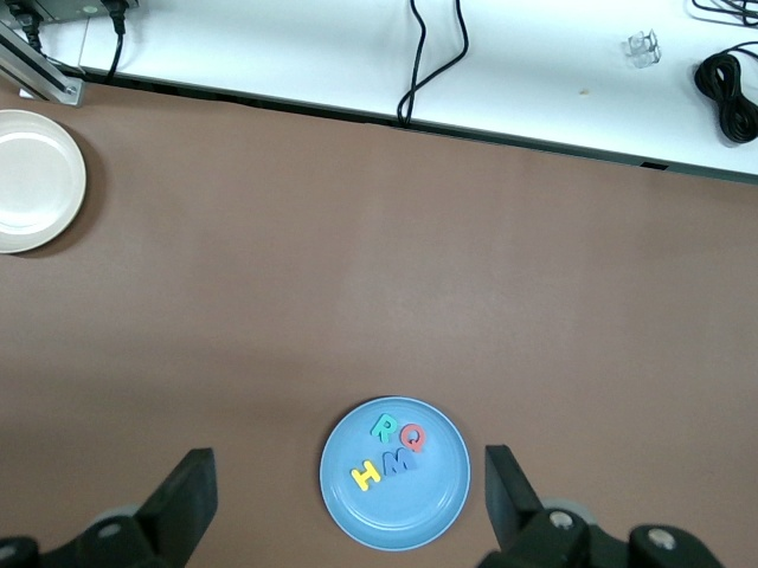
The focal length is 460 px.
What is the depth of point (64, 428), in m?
0.609
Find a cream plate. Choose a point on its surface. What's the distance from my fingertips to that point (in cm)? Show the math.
Where the fingertips would meet: pixel (351, 452), depth: about 16.4 cm
Cream plate: pixel (30, 219), depth: about 62.8 cm
Forward = object depth - fingertip depth = 62.8 - 16.4 = 46.4 cm
Right of the fingertips: about -47.6 cm
Down from the fingertips: about -15.2 cm
Total distance = sqrt(forward^2 + right^2 + down^2) = sqrt(46.4^2 + (-47.6)^2 + (-15.2)^2) = 68.2 cm
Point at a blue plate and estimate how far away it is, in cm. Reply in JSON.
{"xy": [402, 515], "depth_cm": 60.9}
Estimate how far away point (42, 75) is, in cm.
60.4
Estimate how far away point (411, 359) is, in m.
0.636
